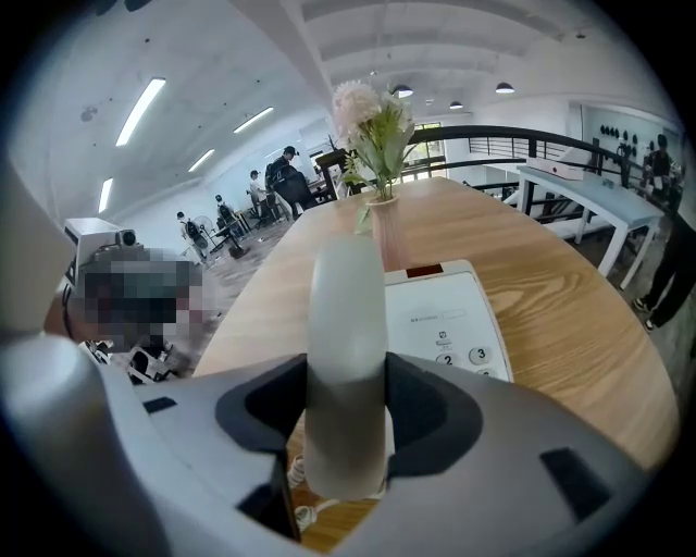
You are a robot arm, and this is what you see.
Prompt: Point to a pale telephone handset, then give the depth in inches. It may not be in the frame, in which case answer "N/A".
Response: (346, 316), 3.5 in

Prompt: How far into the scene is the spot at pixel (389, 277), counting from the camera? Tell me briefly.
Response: Around 6.9 in.

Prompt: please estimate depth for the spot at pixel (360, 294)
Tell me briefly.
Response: 3.7 in, roughly.

